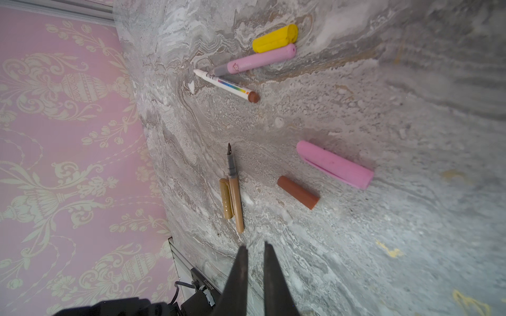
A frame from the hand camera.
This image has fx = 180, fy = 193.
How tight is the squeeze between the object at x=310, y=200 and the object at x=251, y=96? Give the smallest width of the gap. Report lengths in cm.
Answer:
7.5 cm
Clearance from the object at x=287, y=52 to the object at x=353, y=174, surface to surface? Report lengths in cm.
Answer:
6.3 cm
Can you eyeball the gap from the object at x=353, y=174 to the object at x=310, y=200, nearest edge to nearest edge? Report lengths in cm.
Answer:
2.7 cm
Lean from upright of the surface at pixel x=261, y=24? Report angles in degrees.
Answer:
90 deg
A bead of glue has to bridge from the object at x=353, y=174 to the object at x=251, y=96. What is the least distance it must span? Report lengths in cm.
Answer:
6.2 cm
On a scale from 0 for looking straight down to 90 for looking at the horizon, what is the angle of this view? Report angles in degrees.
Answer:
49 deg
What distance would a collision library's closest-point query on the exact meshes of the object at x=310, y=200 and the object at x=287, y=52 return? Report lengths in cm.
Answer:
9.7 cm
